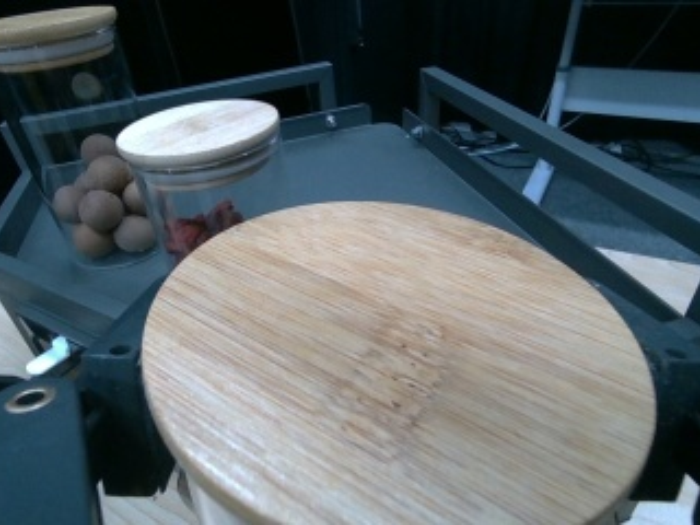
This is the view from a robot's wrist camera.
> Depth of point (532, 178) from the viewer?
About 1780 mm.
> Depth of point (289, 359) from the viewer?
About 62 mm.
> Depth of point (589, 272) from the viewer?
About 223 mm.
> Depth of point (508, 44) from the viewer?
About 1763 mm.
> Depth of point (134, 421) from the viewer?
About 73 mm.
